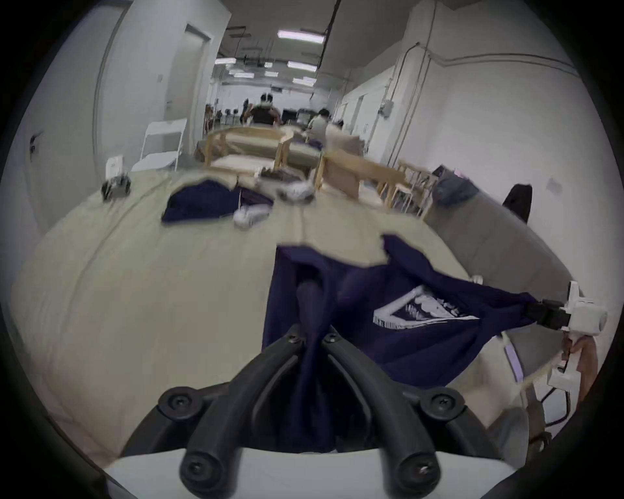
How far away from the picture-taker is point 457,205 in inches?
30.88

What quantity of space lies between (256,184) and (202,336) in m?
0.733

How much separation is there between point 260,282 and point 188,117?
3.448m

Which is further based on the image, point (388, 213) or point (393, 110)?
point (393, 110)

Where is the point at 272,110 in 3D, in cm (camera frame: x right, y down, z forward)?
(-65.9, -232.3, 246.8)

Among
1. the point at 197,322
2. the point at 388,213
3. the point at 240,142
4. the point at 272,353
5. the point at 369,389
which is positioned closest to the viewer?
the point at 369,389

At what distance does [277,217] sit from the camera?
0.613 meters

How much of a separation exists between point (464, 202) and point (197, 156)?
2.406 metres

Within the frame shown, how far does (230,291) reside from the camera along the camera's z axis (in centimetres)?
34.4

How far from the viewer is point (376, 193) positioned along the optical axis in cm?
133.3

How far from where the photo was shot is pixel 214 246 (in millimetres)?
429

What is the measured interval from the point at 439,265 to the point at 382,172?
1.813 feet

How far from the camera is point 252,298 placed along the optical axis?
34.6cm

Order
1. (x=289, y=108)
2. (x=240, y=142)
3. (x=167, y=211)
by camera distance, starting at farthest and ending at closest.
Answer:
(x=289, y=108), (x=240, y=142), (x=167, y=211)

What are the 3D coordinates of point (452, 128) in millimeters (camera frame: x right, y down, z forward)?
(2260, -1967, 1972)

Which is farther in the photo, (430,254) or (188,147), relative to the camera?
(188,147)

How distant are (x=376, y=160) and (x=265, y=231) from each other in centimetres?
369.0

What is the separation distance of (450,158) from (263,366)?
3.327 metres

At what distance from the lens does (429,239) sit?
0.843 metres

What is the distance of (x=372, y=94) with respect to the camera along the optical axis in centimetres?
365.3

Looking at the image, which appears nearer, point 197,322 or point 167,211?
point 197,322

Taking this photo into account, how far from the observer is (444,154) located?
7.346 feet

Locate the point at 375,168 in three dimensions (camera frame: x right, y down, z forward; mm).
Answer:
(330, -429, 868)
